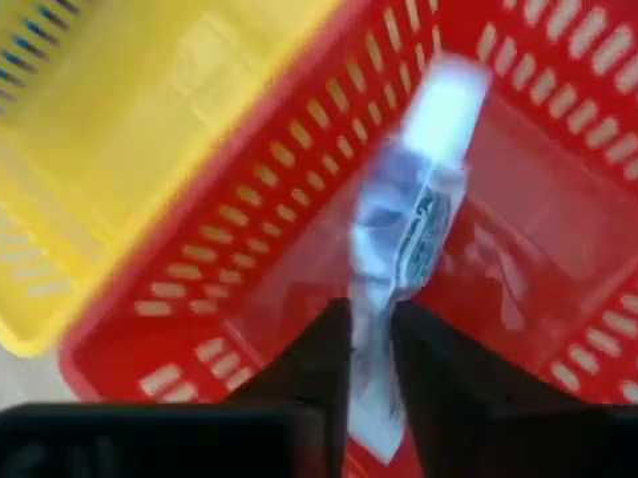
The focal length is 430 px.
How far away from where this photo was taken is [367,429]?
113 mm

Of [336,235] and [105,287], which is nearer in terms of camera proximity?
[105,287]

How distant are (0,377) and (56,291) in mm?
72

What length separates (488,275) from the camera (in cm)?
13.7

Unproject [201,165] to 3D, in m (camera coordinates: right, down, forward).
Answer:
(-0.027, -0.017, 0.100)

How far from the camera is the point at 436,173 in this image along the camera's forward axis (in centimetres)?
11.0

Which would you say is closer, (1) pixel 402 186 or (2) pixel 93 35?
(1) pixel 402 186

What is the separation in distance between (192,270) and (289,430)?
0.092 metres

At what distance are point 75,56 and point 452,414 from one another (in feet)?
0.607

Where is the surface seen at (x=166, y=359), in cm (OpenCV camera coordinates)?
(-4.5, 3.6, 13.0)

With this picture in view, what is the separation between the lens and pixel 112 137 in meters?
0.169

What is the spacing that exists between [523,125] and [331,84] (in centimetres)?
6.9

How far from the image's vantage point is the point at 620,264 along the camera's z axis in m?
0.128

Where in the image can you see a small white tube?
(406, 211)

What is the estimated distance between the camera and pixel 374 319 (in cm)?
10.7

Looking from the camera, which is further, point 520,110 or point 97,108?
point 97,108

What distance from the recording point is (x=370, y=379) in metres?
0.109

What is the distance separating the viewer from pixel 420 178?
0.109 m
